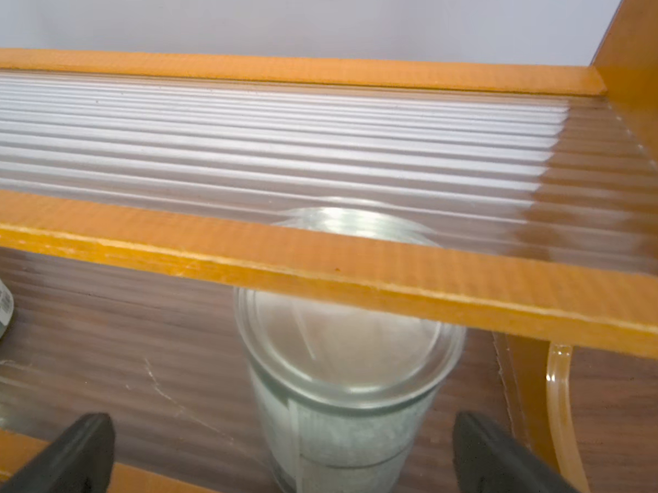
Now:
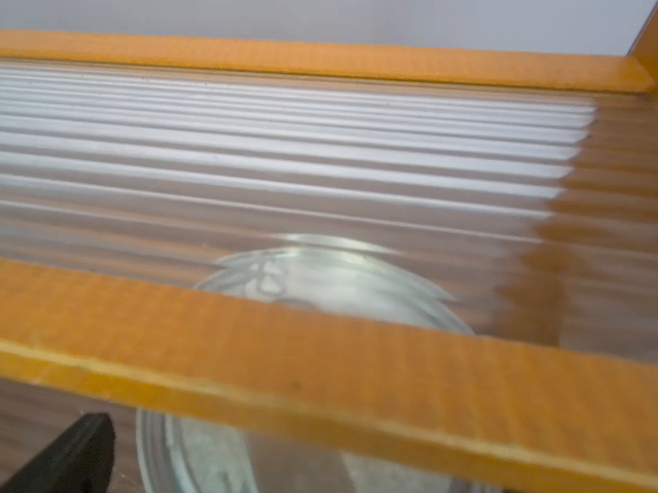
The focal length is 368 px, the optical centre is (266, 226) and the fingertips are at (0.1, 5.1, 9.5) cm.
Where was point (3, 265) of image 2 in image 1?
[146, 211]
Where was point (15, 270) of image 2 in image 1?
[155, 214]
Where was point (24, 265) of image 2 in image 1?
[159, 212]
